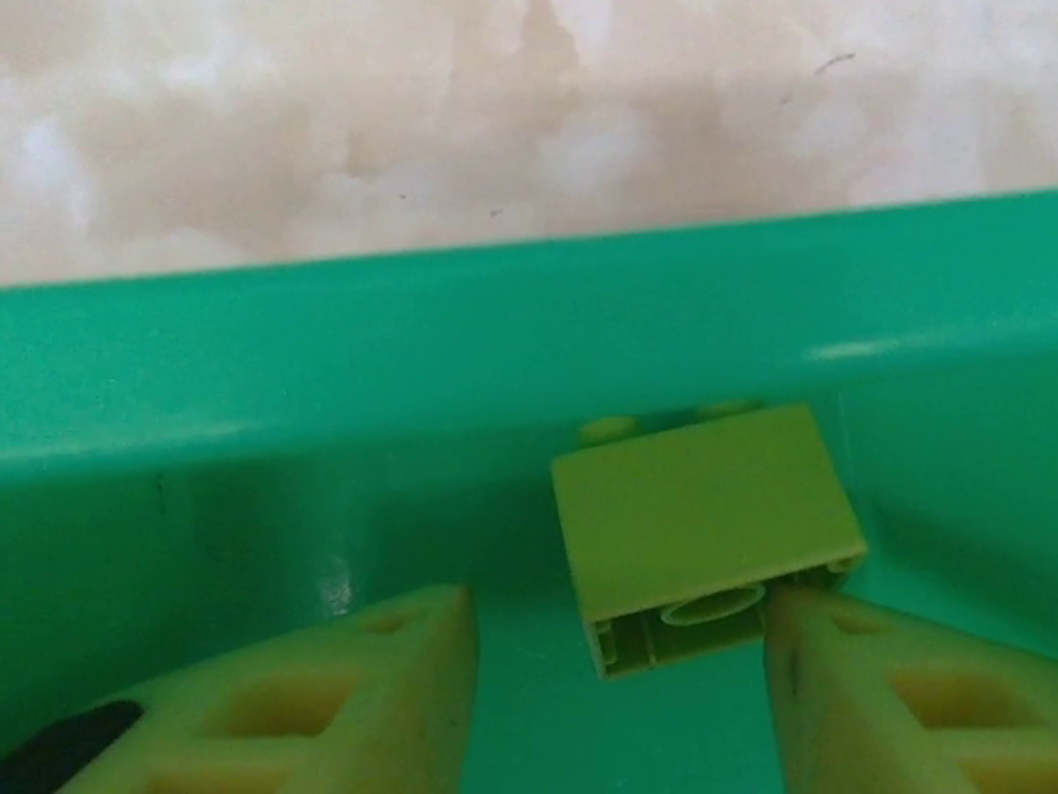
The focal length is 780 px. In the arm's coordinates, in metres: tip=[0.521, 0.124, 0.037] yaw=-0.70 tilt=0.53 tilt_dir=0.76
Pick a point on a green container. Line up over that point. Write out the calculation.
Green container: at (253, 492)
Going straight down, the gripper lands at: (632, 619)
Offset right in the picture: about -0.051 m
Offset up in the picture: about 0.014 m
Picture right, in the arm's axes = (cos(yaw), sin(yaw)) = (cos(-0.70), sin(-0.70)) = (0.765, -0.644)
Picture up, in the arm's axes = (-sin(yaw), cos(yaw)) = (0.644, 0.765)
Move = offset right * picture right + offset up * picture up = -0.051 * (0.765, -0.644) + 0.014 * (0.644, 0.765) = (-0.030, 0.044) m
Goal = tip + move = (0.521, 0.124) + (-0.030, 0.044) = (0.491, 0.168) m
Distance to move = sqrt((-0.030)^2 + 0.044^2) = 0.053 m
Lined up to begin with (within 0.02 m)? 0.053 >= 0.02, so no
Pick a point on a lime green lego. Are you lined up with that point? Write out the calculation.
Lime green lego: at (687, 518)
Going straight down, the gripper lands at: (632, 619)
Offset right in the picture: about 0.005 m
Offset up in the picture: about 0.014 m
Picture right, in the arm's axes = (cos(yaw), sin(yaw)) = (cos(-0.70), sin(-0.70)) = (0.765, -0.644)
Picture up, in the arm's axes = (-sin(yaw), cos(yaw)) = (0.644, 0.765)
Move = offset right * picture right + offset up * picture up = 0.005 * (0.765, -0.644) + 0.014 * (0.644, 0.765) = (0.013, 0.007) m
Goal = tip + move = (0.521, 0.124) + (0.013, 0.007) = (0.534, 0.131) m
Distance to move = sqrt(0.013^2 + 0.007^2) = 0.015 m
Lined up (within 0.02 m)? 0.015 < 0.02, so yes
